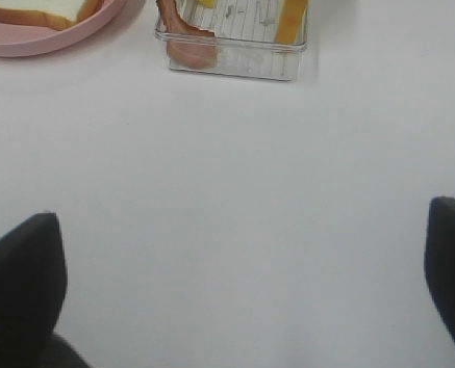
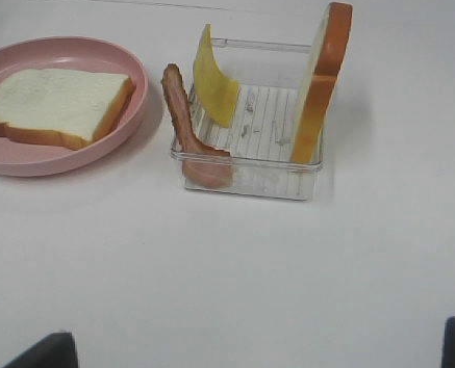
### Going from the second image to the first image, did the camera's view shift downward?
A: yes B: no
A

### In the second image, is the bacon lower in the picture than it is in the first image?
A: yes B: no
A

